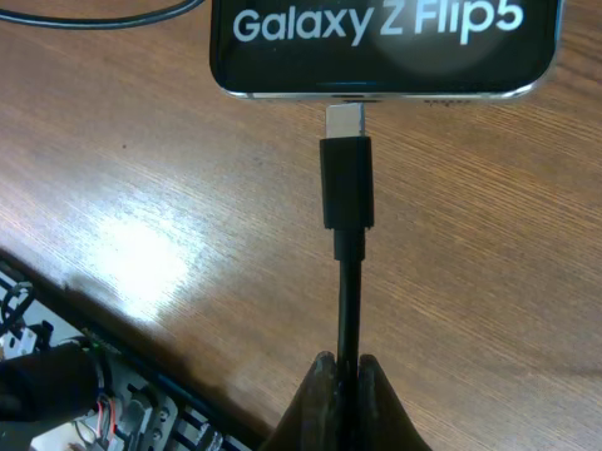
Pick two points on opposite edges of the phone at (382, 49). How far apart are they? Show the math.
Actual span ≈ 6.9 cm
Opposite edges: (211, 49), (556, 49)
Span in pixels = 556 - 211 = 345 px
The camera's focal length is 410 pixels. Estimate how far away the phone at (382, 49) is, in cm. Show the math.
Depth = focal length × actual span / span in pixels = 410 × 6.9 / 345 = 8.2 cm
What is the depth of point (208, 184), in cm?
34.2
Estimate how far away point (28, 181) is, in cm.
41.2
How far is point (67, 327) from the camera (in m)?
0.355
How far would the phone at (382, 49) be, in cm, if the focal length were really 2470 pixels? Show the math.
Depth = focal length × actual span / span in pixels = 2470 × 6.9 / 345 = 49.4 cm
